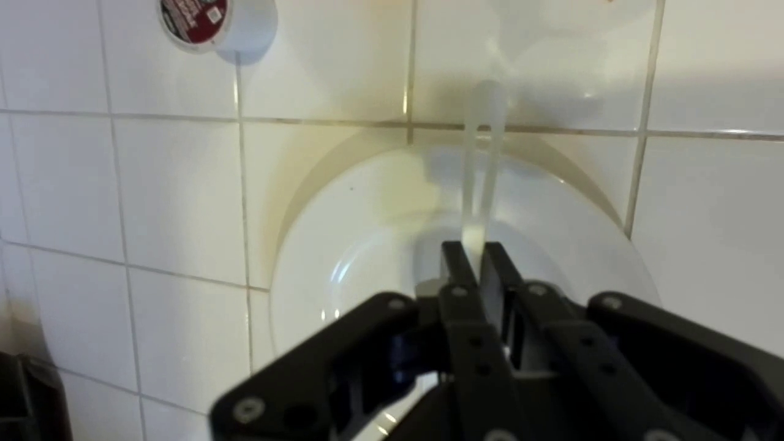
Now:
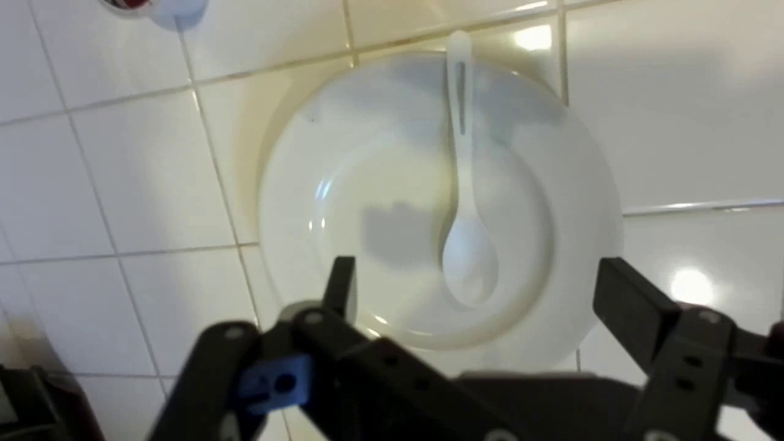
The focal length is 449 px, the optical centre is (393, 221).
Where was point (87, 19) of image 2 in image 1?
[150, 33]
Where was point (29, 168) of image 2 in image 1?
[63, 160]
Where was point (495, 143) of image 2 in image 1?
[540, 256]
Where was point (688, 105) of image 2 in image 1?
[767, 266]
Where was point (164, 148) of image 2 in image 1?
[196, 174]
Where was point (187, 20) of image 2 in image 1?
[248, 56]
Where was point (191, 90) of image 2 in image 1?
[236, 124]
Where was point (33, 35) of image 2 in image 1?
[96, 35]
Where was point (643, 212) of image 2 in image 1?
hidden
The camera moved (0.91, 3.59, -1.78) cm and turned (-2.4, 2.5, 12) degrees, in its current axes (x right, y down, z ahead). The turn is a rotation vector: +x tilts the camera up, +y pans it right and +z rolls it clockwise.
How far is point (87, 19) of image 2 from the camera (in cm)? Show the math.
In image 1: (150, 33)
Lens distortion: small
Without the rotation = (150, 33) rotated by (2.4, -2.5, -12) degrees = (82, 65)
Disparity in y = 65 - 19 = 46 px
Pixels from centre = 65 - 221 = -156 px
Depth = (focal length * move down - pixels from centre * move ahead) / disparity = (449 * 3.59 - (-156) * (-1.78)) / 46 = (1611.91 - 277.68) / 46 = 1334.23 / 46 = 29.0 cm
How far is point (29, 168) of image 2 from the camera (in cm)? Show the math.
In image 1: (63, 160)
Lens distortion: small
Without the rotation = (63, 160) rotated by (2.4, -2.5, -12) degrees = (23, 213)
Disparity in y = 213 - 168 = 45 px
Pixels from centre = 213 - 221 = -8 px
Depth = (focal length * move down - pixels from centre * move ahead) / disparity = (449 * 3.59 - (-8) * (-1.78)) / 45 = (1611.91 - 14.24) / 45 = 1597.67 / 45 = 35.5 cm
